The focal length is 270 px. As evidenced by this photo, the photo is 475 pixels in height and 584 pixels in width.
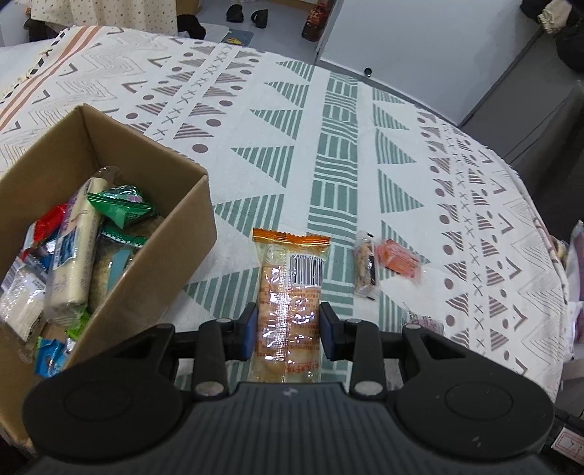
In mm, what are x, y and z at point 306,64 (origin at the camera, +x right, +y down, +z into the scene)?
(32, -326, 419)

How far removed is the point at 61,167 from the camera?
168mm

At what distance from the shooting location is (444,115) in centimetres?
128.3

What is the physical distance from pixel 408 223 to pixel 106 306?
313 millimetres

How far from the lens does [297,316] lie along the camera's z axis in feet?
0.455

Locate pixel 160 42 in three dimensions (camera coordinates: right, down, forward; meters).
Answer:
(-0.247, -0.387, 0.374)

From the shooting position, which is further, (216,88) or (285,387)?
(216,88)

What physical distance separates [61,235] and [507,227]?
0.601 metres

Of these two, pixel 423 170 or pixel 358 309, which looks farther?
pixel 423 170

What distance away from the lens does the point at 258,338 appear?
0.132m

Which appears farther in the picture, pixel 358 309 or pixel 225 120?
pixel 225 120

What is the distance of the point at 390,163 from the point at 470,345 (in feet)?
0.868

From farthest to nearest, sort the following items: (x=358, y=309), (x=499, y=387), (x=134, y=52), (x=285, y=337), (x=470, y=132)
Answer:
(x=470, y=132), (x=134, y=52), (x=358, y=309), (x=285, y=337), (x=499, y=387)

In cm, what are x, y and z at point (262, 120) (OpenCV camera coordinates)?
(-3.4, -16.0, 32.7)

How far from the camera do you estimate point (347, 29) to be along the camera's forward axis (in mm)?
1000

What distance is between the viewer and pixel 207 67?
364mm

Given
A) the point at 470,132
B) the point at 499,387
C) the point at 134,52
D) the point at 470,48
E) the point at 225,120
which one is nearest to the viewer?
the point at 499,387

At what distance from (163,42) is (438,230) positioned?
0.577 meters

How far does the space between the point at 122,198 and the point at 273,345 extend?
0.498 feet

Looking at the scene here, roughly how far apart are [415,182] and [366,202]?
0.104 meters

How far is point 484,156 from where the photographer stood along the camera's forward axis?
0.440m

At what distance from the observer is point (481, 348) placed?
259mm

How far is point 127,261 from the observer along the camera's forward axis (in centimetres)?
17.2
